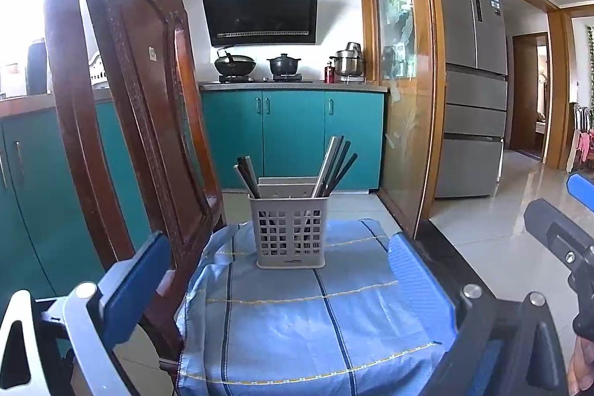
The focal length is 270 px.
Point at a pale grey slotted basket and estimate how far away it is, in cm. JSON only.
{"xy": [288, 219], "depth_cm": 46.6}
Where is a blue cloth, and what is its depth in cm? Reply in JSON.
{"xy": [327, 350], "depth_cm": 30.0}
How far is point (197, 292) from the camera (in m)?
0.387
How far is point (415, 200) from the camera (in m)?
1.286
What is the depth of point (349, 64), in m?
2.001
